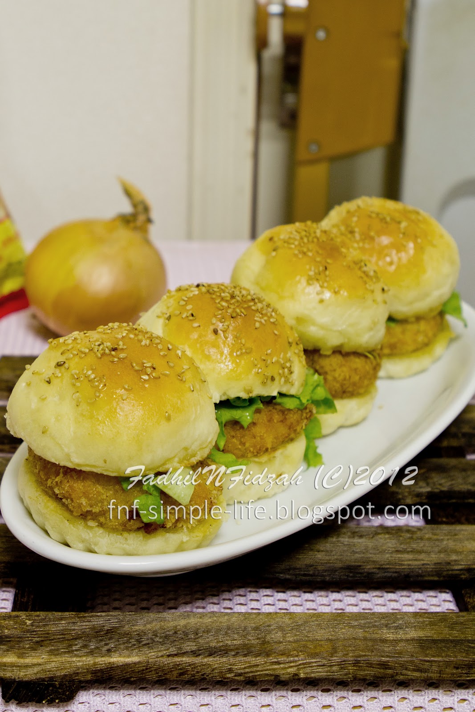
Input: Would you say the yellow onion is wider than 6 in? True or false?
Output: False.
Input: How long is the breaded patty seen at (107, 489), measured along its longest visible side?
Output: Around 2.4 in, longest side.
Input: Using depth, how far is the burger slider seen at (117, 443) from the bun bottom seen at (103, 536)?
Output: About 1.4 in, straight-line.
